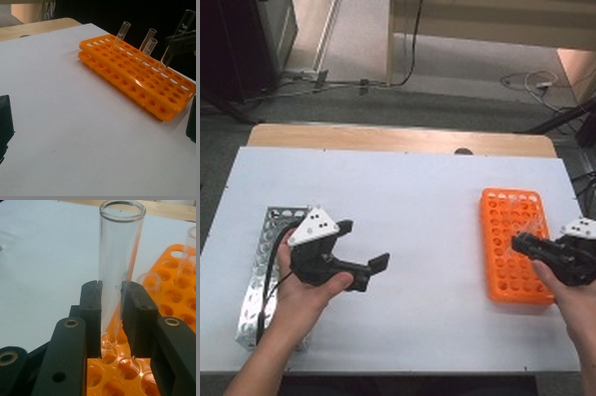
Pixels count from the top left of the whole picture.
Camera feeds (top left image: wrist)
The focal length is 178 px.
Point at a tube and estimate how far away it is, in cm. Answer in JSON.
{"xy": [181, 28], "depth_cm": 27.6}
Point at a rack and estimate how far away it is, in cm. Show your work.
Position in the image: (136, 75)
Edges: (89, 39), (184, 107)
Apparent size = √((184 − 89)² + (107 − 39)²) = 117 px
Physical size ≈ 24.2 cm
Distance = focal length × physical size / apparent size = 178 × 24.2 / 117 = 36.8 cm
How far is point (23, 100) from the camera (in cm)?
29.0
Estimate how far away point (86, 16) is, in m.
1.37
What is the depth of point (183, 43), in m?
0.27
